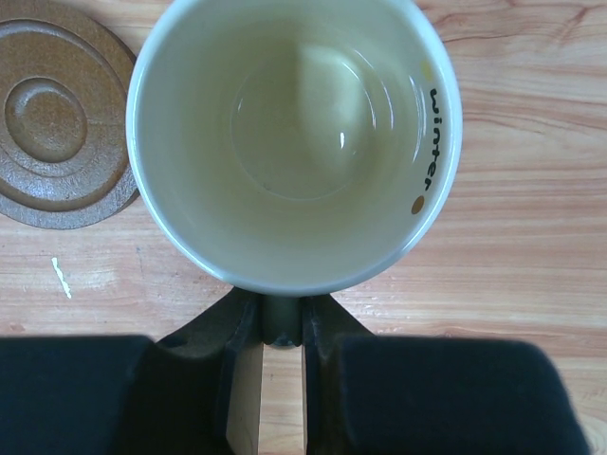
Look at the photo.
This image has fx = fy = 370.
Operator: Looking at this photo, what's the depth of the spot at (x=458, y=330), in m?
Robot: Around 0.217 m.
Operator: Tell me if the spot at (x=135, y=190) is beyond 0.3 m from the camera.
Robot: No.
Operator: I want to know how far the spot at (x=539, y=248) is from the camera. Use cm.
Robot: Around 20.3 cm.
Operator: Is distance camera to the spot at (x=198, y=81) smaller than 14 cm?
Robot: Yes.
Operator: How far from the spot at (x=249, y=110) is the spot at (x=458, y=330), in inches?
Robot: Around 6.8 in.
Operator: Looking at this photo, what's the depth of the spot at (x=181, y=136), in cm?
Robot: Around 10.7 cm.
